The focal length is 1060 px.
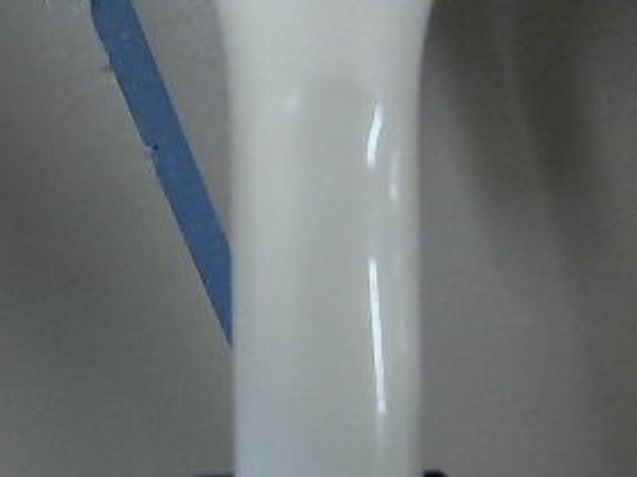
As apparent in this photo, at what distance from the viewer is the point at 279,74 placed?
127 millimetres

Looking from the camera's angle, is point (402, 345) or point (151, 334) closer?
point (402, 345)

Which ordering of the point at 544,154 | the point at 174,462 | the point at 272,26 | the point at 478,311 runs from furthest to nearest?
the point at 174,462, the point at 478,311, the point at 544,154, the point at 272,26

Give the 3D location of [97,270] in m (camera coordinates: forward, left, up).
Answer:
(0.255, 0.054, -0.008)

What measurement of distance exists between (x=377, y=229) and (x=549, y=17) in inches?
4.05

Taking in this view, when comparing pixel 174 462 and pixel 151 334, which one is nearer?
pixel 151 334

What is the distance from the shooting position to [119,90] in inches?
9.04

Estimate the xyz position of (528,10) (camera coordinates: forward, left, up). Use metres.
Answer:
(0.214, -0.042, 0.046)

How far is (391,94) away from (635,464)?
175mm

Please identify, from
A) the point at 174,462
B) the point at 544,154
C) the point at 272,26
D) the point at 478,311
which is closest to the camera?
the point at 272,26

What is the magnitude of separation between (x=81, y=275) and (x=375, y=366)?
14.1 centimetres

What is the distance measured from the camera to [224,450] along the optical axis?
28.3cm

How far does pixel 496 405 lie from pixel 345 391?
143 millimetres

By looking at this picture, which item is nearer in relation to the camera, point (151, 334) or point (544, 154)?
point (544, 154)

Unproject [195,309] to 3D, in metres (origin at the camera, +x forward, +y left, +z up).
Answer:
(0.259, 0.030, -0.017)

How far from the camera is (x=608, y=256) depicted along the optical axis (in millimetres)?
242

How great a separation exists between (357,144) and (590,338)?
0.143 m

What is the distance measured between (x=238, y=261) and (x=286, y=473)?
26 mm

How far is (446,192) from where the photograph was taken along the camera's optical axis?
0.237 metres

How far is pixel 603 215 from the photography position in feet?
0.777

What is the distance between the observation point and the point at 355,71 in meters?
0.127

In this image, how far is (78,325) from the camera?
0.264 m

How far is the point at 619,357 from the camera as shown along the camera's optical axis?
0.256 m
